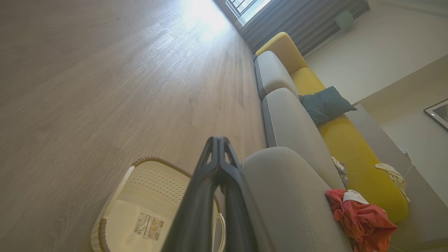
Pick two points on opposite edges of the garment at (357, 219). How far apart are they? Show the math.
Real span ~ 13.6 cm
Endpoints: (343, 229), (378, 206)
Span in the image = sqrt((378 - 343)**2 + (229 - 206)**2) = 42 px
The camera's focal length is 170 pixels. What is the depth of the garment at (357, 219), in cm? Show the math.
Distance = focal length * real span / span in the image = 170 * 13.6 / 42 = 55.0 cm
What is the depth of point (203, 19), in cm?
195.4
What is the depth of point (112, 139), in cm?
53.5
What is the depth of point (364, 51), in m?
2.428
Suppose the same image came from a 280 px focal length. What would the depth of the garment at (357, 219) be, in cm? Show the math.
Distance = focal length * real span / span in the image = 280 * 13.6 / 42 = 90.7 cm
